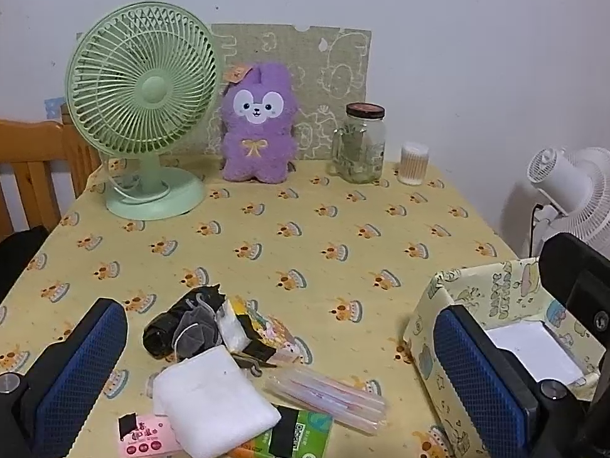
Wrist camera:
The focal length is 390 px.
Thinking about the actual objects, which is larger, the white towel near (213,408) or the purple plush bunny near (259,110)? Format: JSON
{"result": "purple plush bunny"}
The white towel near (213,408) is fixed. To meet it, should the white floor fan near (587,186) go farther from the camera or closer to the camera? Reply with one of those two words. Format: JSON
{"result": "closer"}
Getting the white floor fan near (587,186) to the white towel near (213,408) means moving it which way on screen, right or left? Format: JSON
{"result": "left"}
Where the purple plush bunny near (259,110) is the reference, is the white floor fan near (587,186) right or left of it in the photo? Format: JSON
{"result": "right"}
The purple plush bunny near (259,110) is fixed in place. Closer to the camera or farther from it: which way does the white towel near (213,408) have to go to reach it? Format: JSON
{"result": "farther"}
